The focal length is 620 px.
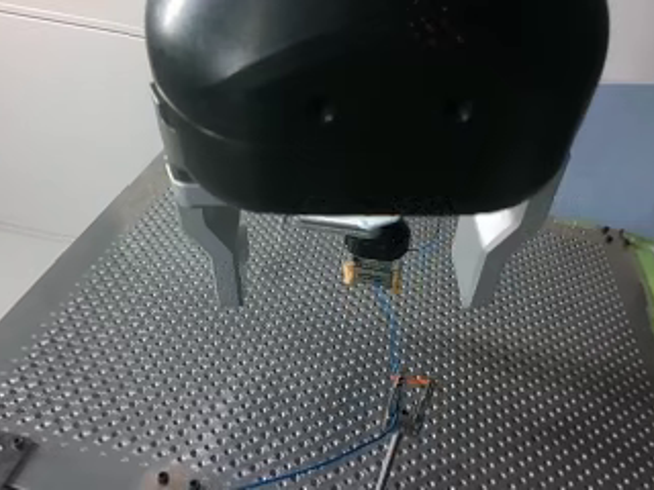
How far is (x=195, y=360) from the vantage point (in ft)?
2.279

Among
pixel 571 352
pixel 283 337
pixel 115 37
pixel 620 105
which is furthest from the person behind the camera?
pixel 115 37

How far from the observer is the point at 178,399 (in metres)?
0.646

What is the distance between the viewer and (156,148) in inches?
65.88

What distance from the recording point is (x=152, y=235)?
34.74 inches

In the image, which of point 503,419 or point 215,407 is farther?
point 503,419

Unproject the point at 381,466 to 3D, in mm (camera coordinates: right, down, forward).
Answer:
(54, 222, 618)

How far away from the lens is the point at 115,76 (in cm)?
157.9

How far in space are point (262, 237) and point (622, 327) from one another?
0.515 metres

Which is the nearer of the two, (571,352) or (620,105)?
(571,352)

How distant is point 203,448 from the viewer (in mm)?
600

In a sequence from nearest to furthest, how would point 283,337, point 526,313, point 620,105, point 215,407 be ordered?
point 215,407
point 283,337
point 526,313
point 620,105

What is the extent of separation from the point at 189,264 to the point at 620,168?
74.1cm

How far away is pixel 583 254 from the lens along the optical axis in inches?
39.56

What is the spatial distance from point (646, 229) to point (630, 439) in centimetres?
53.9

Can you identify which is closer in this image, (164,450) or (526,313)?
(164,450)

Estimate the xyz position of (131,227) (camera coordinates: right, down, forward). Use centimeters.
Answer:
(-28.2, -2.5, 89.2)

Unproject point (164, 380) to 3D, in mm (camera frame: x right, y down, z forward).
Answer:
(-176, 147, 663)

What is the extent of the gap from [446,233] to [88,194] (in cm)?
121.4

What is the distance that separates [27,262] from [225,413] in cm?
145.1

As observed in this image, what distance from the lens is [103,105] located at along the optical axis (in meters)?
1.631

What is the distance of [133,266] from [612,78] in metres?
0.871

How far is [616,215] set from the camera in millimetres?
1112
